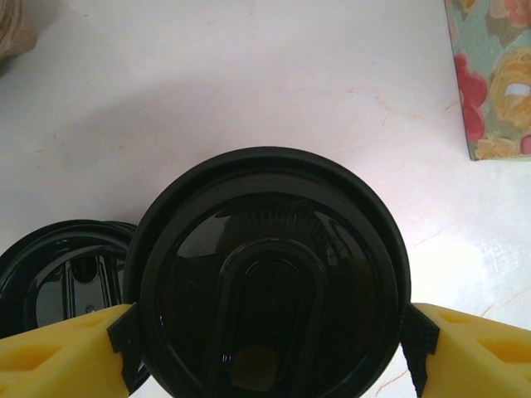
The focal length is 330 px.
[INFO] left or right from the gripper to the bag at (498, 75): Right
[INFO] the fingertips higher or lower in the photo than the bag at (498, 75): Lower
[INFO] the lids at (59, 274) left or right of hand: Left
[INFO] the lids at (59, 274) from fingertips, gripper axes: Left 4.3 inches, down 1.4 inches and forward 2.5 inches
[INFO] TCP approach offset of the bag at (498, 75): 4.6 inches
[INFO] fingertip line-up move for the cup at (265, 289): Left 0.1 inches and up 0.4 inches
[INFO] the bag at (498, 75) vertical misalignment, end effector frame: Up 2.2 inches
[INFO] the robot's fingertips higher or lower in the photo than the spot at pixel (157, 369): Higher
